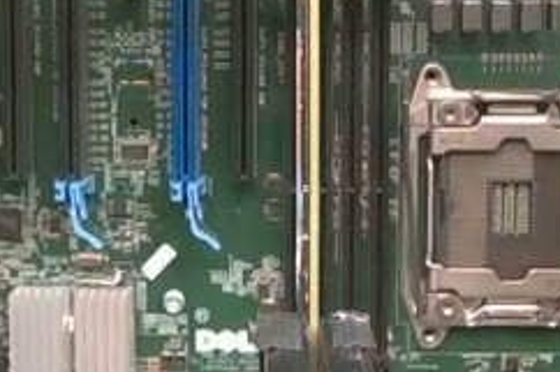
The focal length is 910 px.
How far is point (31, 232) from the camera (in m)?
0.333
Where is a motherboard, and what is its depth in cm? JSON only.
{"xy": [422, 72], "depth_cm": 32.5}
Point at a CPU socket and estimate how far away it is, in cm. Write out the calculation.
Pixel: (507, 169)
Endpoints: (510, 91), (510, 326)
Size in pixels = 326 - 91 = 235 px
Real size ≈ 8.4 cm
Distance from the camera = focal length * real size / size in pixels = 910 * 8.4 / 235 = 32.5 cm
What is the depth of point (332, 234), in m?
0.326
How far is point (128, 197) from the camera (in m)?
0.331
